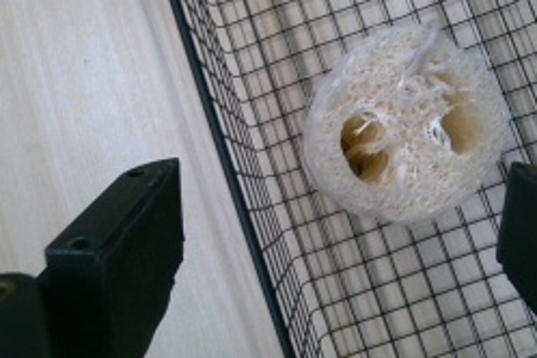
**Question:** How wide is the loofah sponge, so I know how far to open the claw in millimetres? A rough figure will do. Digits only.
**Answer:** 59

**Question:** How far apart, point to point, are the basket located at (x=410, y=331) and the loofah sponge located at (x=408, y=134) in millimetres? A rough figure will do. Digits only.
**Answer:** 117

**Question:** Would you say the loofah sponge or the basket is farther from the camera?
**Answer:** basket

